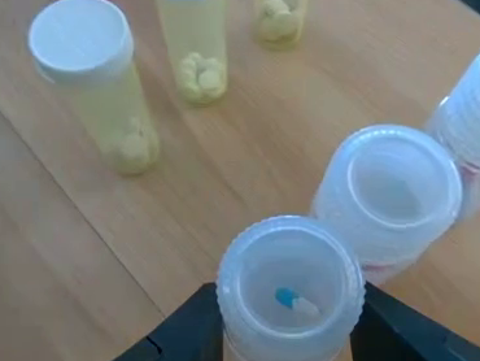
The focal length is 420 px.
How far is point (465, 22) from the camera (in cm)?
19.3
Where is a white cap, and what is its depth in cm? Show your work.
Pixel: (79, 40)
Endpoints: (29, 40), (132, 40)
Span in pixels = 132 − 29 = 103 px
Physical span ≈ 2.7 cm
Distance from the camera = focal length × physical span / span in pixels = 420 × 2.7 / 103 = 11.0 cm
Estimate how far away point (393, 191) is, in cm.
9.8
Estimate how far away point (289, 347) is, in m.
0.087
